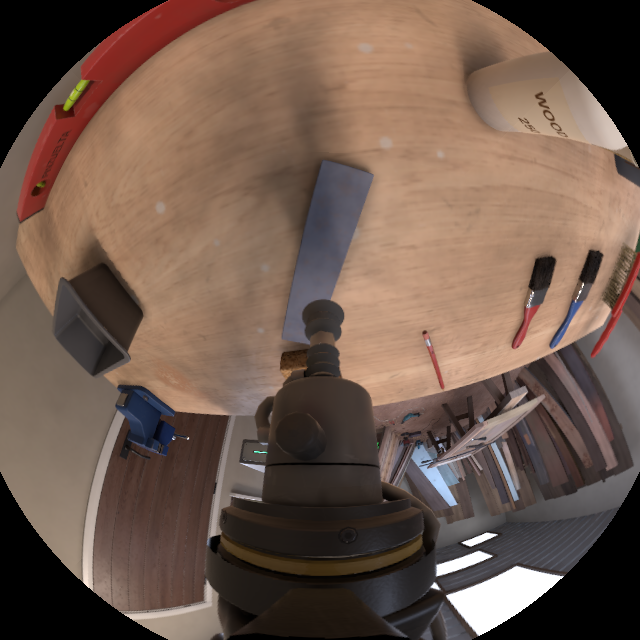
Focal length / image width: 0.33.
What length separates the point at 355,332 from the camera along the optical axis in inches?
9.06

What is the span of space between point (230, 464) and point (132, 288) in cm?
159.3

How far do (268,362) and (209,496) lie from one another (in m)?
1.419

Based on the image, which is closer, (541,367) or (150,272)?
(150,272)

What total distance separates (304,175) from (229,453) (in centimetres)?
172.2

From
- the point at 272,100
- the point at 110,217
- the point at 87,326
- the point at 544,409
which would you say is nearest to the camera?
the point at 272,100

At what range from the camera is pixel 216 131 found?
99 millimetres

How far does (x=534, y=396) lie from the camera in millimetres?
1717

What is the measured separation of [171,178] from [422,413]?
10.026 feet

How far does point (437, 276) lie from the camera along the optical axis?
180 millimetres

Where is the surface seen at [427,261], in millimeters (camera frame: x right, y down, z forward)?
(97, -53, 171)

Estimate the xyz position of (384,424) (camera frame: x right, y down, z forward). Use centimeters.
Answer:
(90.4, 146.5, 265.4)

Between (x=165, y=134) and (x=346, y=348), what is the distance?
0.286 meters

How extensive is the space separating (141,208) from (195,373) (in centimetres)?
25.7

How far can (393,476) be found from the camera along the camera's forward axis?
3.066m

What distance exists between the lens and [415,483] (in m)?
3.478

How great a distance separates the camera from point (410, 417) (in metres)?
2.387

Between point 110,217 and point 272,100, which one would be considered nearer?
point 272,100

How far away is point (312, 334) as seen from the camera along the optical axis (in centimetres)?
11.2

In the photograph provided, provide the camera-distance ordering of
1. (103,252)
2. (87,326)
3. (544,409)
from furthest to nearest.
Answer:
(544,409), (87,326), (103,252)

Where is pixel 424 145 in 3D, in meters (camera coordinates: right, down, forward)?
(0.076, -0.128, 0.106)

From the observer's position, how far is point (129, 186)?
113mm

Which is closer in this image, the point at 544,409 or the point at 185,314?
the point at 185,314
